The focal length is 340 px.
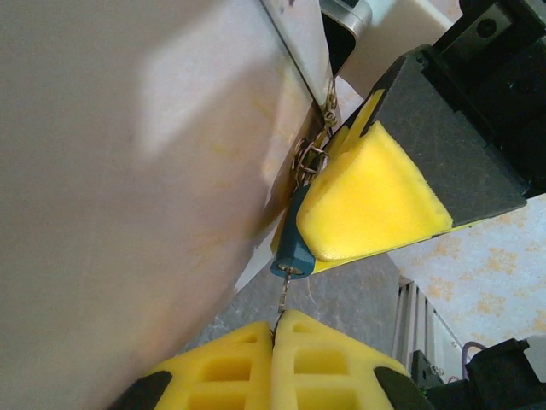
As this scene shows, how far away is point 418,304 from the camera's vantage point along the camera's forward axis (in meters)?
0.646

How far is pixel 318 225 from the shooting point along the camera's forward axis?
0.087m

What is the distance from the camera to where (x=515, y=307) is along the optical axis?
642mm

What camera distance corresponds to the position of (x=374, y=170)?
8.7 centimetres

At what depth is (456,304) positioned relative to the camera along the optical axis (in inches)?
26.87

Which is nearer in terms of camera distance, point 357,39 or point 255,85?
point 255,85

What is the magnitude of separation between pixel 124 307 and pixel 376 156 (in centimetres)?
6.8

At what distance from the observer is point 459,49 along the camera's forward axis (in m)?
0.120

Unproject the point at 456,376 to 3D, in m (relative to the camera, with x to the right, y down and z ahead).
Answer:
(0.329, 0.298, 0.581)

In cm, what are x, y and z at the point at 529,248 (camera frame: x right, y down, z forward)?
(47.8, 7.9, 61.0)

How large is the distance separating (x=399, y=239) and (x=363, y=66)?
101 millimetres

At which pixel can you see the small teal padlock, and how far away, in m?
(292, 248), 0.093 m

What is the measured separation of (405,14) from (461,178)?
0.274 ft

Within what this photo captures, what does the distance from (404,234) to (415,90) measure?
0.046 m

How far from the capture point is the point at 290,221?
3.91 inches

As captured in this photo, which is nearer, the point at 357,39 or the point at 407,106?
the point at 407,106

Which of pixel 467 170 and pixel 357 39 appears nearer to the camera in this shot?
pixel 467 170

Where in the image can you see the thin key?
(283, 295)

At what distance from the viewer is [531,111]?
107mm
